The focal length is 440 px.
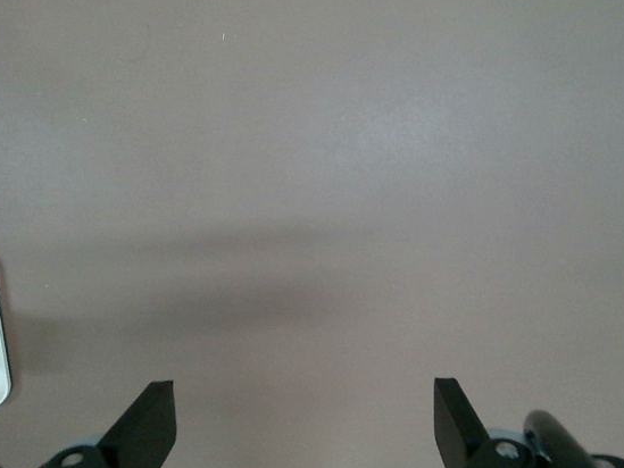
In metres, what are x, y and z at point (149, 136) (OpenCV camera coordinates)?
(-0.205, -0.123, 0.563)

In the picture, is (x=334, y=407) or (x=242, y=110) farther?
(x=334, y=407)

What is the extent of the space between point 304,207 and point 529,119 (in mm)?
305

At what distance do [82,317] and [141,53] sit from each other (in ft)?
1.155

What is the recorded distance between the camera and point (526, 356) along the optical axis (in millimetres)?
579

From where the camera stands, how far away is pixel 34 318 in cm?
60.4

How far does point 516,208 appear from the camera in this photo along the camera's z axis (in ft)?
1.813

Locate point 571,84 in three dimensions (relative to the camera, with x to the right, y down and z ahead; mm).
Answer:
(324, -187, 528)

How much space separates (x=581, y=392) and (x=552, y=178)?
29.6cm

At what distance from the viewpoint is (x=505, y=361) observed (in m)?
0.581

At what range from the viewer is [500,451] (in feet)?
0.339

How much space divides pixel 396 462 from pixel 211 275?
0.364 metres

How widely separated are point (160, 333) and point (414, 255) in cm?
35.2

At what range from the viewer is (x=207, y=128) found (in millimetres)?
558

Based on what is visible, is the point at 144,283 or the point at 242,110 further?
the point at 144,283

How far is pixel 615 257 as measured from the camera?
0.555 m

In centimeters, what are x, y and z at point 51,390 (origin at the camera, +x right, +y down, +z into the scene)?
(-35.5, 21.4, 61.7)

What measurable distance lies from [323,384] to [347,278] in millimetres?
150

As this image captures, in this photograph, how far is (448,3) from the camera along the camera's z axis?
52.2 cm

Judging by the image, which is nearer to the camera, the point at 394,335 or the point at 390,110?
the point at 390,110

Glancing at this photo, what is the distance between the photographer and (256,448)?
2.019 feet
